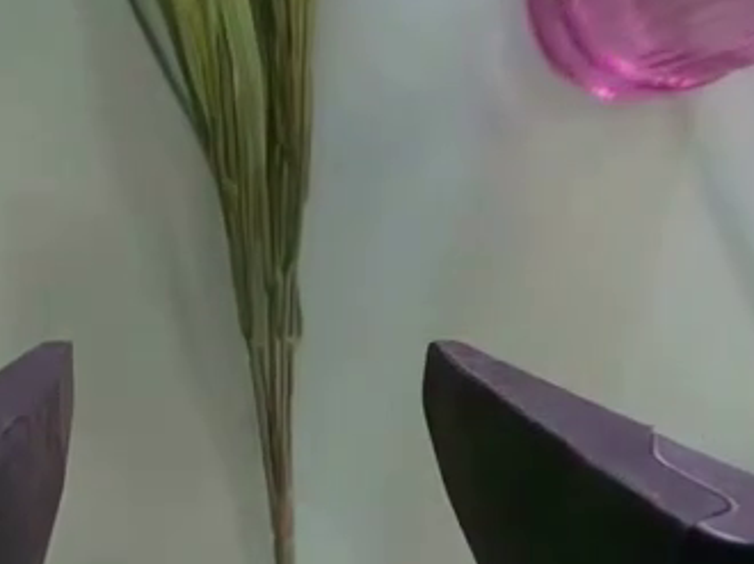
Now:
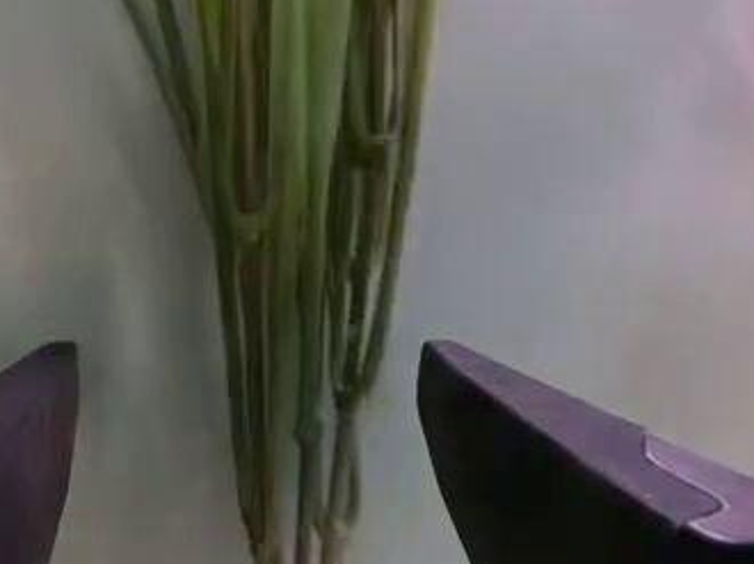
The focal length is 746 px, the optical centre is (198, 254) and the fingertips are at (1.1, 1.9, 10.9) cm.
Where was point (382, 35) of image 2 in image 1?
[288, 79]
